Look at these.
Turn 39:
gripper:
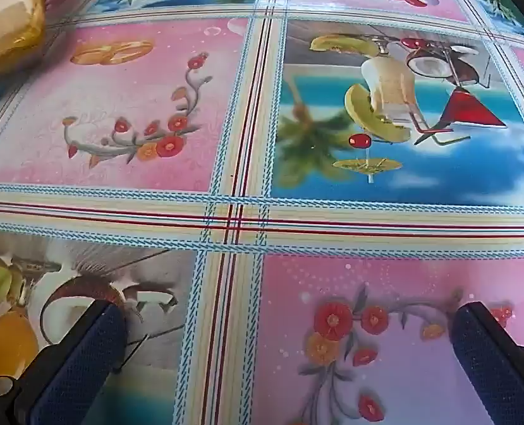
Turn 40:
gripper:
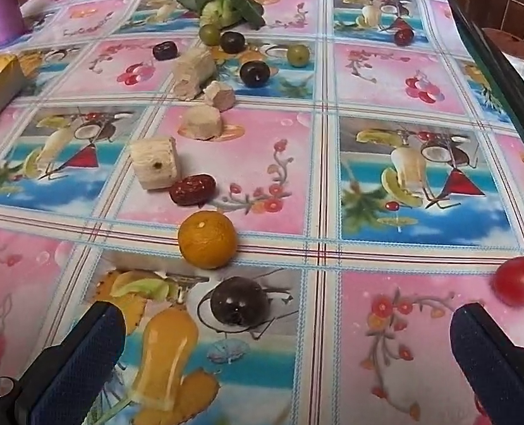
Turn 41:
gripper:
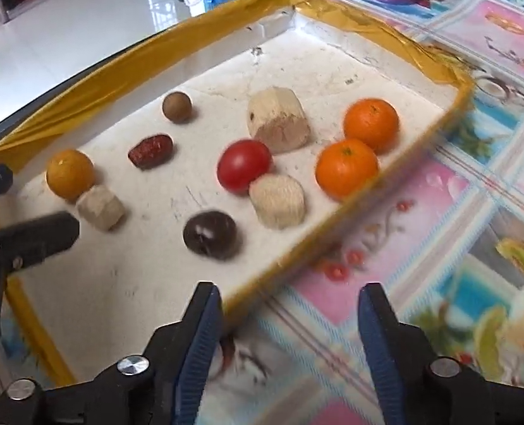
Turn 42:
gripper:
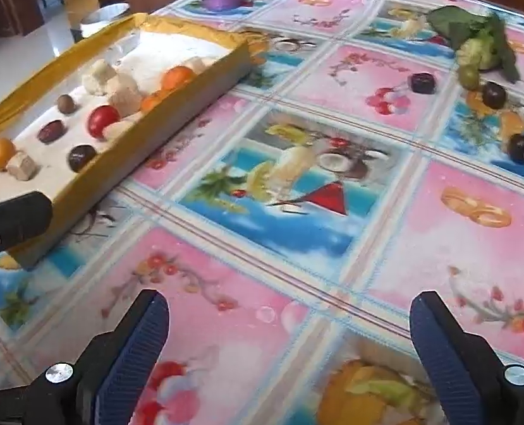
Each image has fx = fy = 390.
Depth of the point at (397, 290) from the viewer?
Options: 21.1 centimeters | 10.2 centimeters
21.1 centimeters
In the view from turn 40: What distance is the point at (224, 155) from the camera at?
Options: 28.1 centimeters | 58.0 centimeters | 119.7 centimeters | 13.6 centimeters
28.1 centimeters
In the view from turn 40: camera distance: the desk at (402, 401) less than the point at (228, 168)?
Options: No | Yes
Yes
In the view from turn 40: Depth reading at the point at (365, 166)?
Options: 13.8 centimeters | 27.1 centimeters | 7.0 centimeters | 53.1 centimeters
27.1 centimeters
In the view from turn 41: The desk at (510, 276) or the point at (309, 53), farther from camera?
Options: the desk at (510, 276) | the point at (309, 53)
the point at (309, 53)
